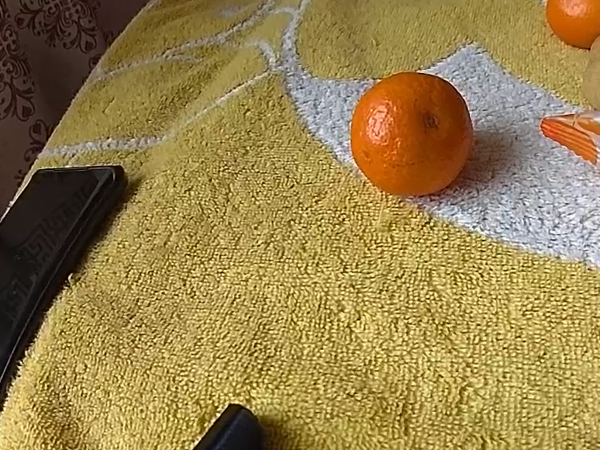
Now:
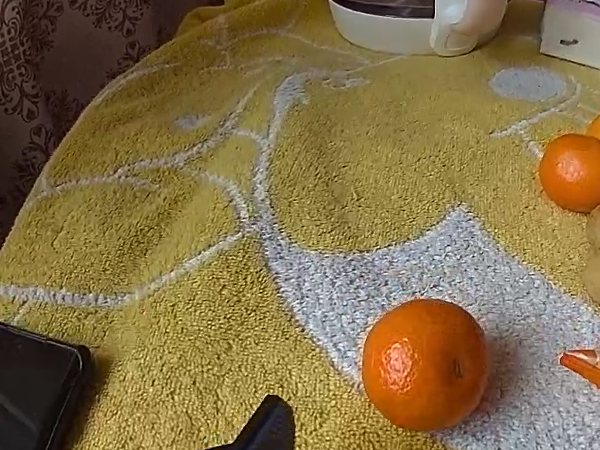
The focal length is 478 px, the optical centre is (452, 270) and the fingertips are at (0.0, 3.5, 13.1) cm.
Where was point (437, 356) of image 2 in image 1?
[414, 111]
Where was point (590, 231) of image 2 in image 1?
[591, 53]
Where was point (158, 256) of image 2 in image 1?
[195, 104]
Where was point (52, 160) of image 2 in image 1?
[106, 54]
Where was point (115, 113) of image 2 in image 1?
[164, 13]
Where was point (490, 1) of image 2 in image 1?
out of view
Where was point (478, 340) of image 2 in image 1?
[458, 104]
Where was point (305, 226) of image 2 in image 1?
[325, 65]
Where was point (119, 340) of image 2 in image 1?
[152, 164]
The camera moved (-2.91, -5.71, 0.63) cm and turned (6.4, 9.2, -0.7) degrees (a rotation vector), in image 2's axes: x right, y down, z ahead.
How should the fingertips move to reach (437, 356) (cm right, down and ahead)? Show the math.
Same point in image 1: (414, 111)
Lens distortion: small
Corrected for the turn = (414, 111) rotated by (-6.4, -9.2, 0.7) degrees = (339, 164)
Parallax in y = 164 − 356 = -192 px
Pixels from centre = 164 − 270 = -106 px
Depth = (focal length × move down − pixels from centre × move ahead) / parallax = (478 × (-5.71) − (-106) × 0.63) / (-192) = (-2729.38 − (-66.78)) / (-192) = -2662.6 / (-192) = 13.9 cm
Right of the camera = (x − centre x) × depth / focal length = (437 − 452) × 13.9 / 478 = -0.4 cm
Down from the camera = (y − centre y) × depth / focal length = (356 − 270) × 13.9 / 478 = 2.5 cm
Offset = (right, down, depth) − fingertips = (-0.4, 2.5, 13.9) − (0.0, 3.5, 13.1) = (-0.4, -1.0, 0.8) cm
If I closed now, would that point be between the fingertips? maybe
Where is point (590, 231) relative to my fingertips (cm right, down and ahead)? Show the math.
Same point in image 1: (591, 53)
Lens distortion: too large to triangulate
Depth ≈ 20.3 cm
Right of the camera = (x − centre x) × depth / focal length = (590 − 452) × 20.3 / 478 = 5.9 cm
Down from the camera = (y − centre y) × depth / focal length = (231 − 270) × 20.3 / 478 = -1.7 cm
Offset = (right, down, depth) − fingertips = (5.9, -1.7, 20.3) − (0.0, 3.5, 13.1) = (5.9, -5.2, 7.2) cm
If I closed now, would that point be between the fingertips? no
